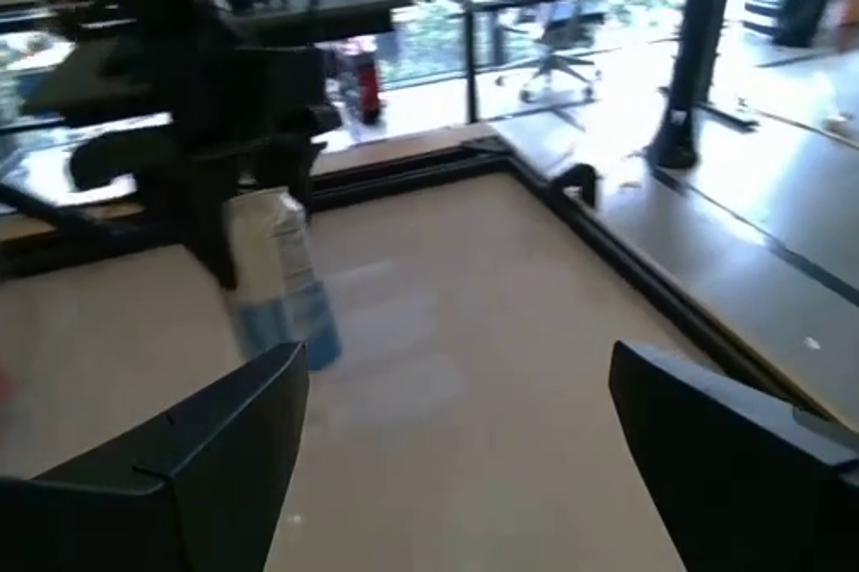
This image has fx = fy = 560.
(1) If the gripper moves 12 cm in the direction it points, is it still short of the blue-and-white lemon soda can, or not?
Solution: yes
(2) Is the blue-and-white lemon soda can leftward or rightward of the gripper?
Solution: left
